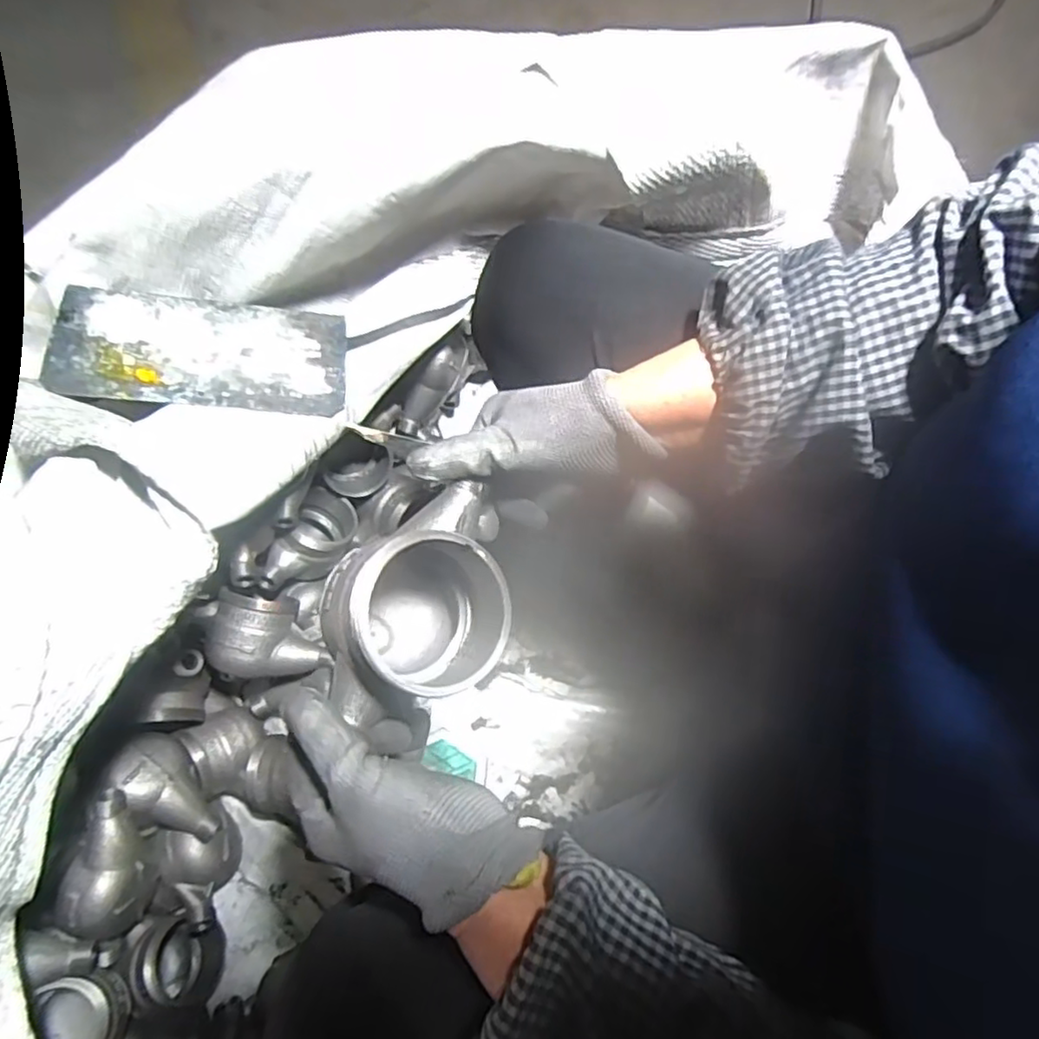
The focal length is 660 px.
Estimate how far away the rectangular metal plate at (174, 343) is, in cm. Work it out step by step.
Edges: (47, 341), (345, 374)
Real size ~ 26.7 cm
Size in the image = sqrt((345 - 47)**2 + (374 - 341)**2) = 300 px
Distance = focal length * real size / size in the image = 660 * 26.7 / 300 = 58.7 cm
